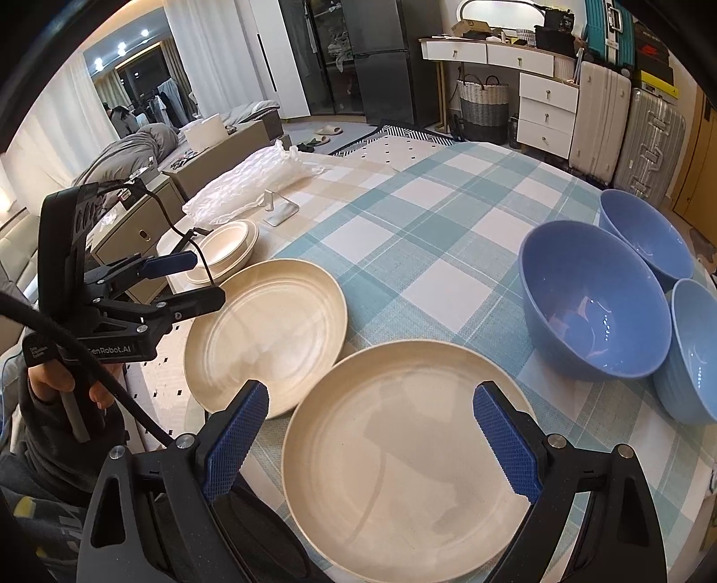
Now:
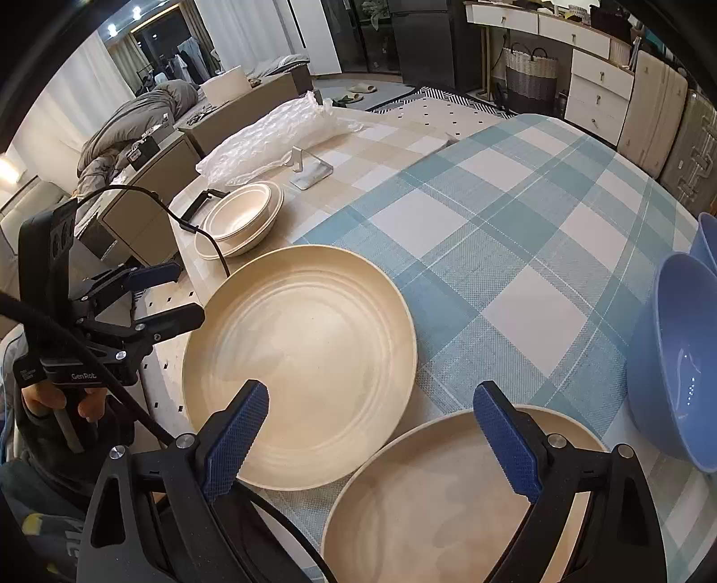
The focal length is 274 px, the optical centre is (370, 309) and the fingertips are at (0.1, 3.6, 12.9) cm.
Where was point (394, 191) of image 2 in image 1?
[341, 219]
